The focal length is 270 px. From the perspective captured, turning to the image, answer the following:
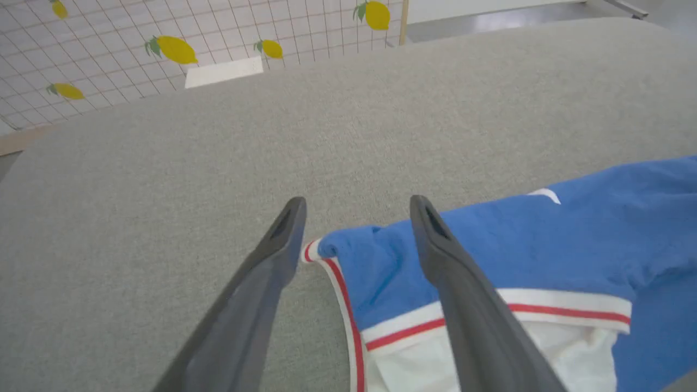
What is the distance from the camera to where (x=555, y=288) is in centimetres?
16.2

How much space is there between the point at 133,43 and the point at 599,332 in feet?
3.358

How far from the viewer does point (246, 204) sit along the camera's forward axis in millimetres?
231

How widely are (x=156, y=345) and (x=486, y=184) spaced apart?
0.910 feet

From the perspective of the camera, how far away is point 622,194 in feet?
0.700

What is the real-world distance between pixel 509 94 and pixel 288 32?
696 mm

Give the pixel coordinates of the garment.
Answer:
(490, 245)

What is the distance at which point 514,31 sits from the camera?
416mm

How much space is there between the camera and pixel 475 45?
1.266 feet

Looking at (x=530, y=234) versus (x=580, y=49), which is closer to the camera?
(x=530, y=234)

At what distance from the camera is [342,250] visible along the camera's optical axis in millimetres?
163

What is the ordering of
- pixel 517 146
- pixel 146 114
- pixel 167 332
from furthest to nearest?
pixel 146 114 > pixel 517 146 > pixel 167 332

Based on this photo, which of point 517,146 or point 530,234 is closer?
point 530,234

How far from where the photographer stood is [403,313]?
0.159 m

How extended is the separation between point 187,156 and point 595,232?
14.36 inches

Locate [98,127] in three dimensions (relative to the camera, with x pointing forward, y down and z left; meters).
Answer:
(0.322, -0.075, 0.309)

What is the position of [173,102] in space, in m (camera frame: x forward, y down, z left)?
(0.337, -0.109, 0.221)

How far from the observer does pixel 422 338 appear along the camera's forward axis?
154mm
